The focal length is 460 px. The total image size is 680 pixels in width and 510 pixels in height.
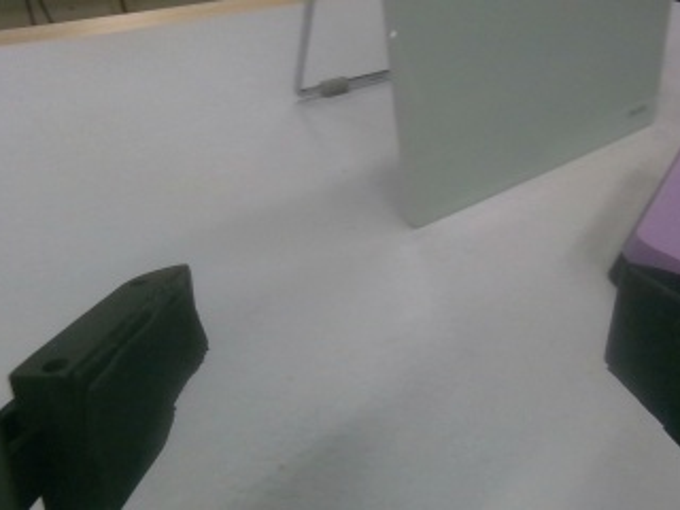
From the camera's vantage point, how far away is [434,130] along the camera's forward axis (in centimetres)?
20.6

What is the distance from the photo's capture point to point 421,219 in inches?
8.68

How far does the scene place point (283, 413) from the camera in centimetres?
15.5

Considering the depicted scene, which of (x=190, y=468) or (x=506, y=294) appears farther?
(x=506, y=294)

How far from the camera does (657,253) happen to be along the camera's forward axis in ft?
0.582

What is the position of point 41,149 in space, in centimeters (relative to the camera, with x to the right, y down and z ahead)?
(-15.7, -5.5, 24.7)

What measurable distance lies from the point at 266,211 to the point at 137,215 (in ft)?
0.195

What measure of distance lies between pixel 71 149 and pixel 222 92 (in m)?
0.098

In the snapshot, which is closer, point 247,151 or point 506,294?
point 506,294

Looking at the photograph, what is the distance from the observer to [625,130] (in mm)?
289

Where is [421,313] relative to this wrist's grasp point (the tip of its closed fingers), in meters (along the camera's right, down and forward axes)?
(0.019, 0.016, 0.073)

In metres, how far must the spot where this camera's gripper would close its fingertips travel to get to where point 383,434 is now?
0.064

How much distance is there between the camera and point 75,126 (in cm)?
26.4

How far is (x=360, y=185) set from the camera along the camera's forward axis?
0.241 meters

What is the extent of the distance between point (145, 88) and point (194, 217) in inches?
5.25

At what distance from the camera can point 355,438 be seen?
149 millimetres

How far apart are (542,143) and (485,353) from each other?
0.447 ft

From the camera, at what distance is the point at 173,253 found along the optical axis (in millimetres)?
202

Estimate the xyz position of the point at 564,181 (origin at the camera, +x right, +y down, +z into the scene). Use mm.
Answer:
(126, -41, 253)

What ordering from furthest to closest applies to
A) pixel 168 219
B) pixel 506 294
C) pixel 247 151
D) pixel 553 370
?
pixel 247 151
pixel 168 219
pixel 506 294
pixel 553 370

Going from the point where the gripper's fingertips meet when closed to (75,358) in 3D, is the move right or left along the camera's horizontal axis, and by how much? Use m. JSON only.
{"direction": "left", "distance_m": 0.048}

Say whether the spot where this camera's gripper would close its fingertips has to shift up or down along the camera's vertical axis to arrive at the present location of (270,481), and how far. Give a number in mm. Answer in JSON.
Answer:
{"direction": "down", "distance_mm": 61}

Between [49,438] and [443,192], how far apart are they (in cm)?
19.1

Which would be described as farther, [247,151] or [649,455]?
[247,151]

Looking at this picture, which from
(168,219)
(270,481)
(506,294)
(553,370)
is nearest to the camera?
(270,481)

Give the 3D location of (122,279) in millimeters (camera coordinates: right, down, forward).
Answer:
(-89, 10, 191)

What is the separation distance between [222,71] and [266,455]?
26.6 cm
